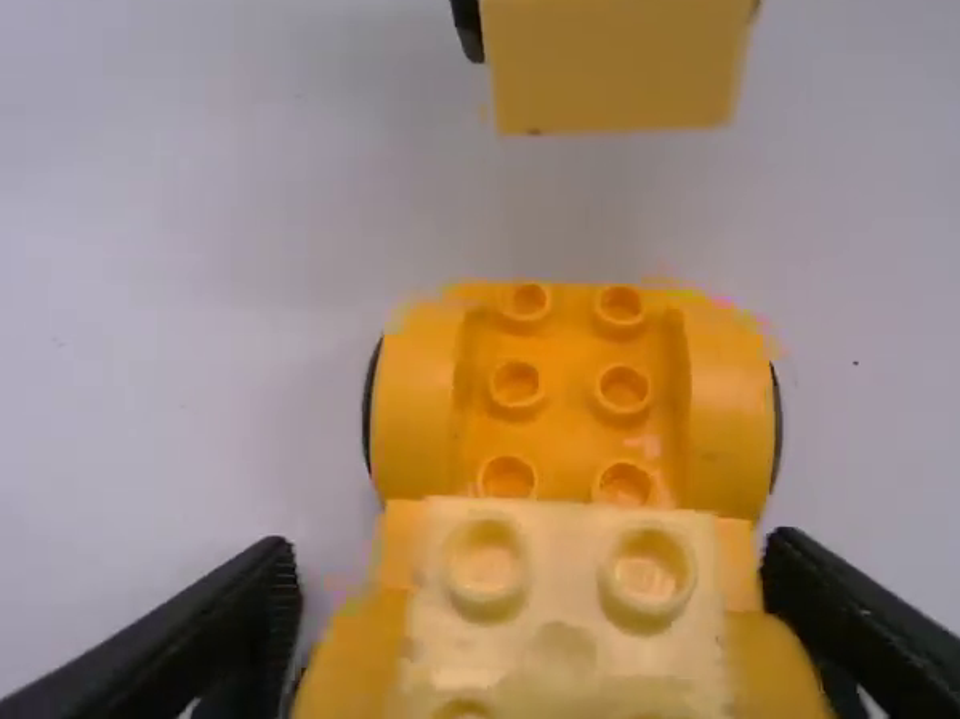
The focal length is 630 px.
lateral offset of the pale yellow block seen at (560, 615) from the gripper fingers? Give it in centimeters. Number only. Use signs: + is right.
0.3

